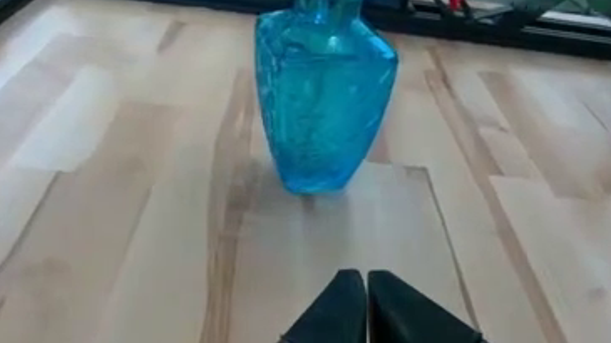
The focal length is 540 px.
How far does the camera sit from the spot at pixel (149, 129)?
37.0 centimeters
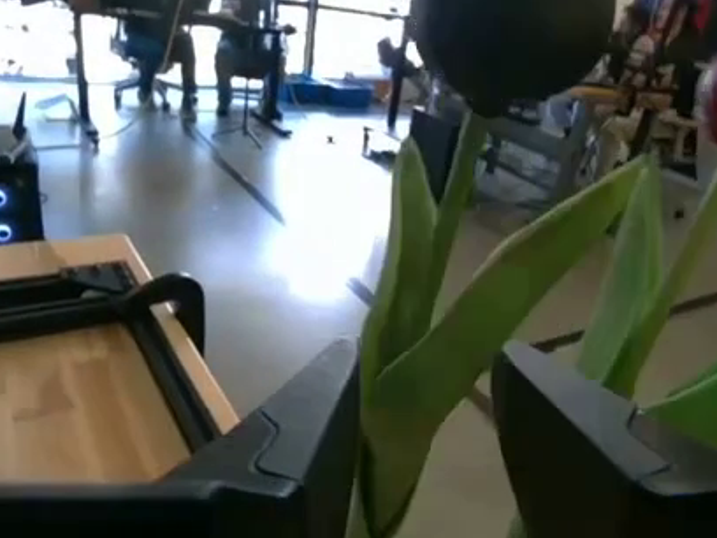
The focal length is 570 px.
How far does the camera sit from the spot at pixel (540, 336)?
220.0 centimeters
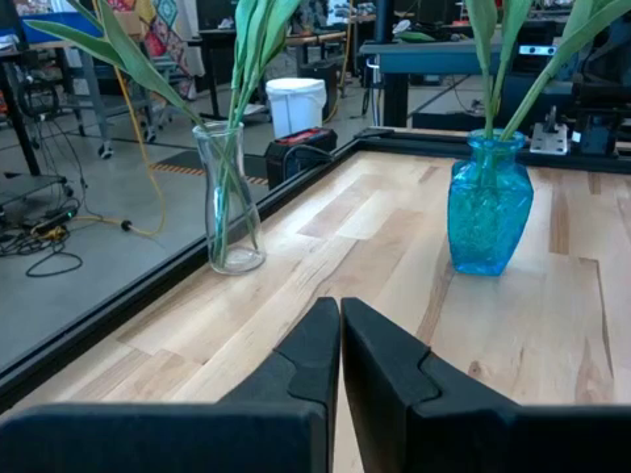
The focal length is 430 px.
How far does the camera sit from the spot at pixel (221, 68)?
501.3 centimeters
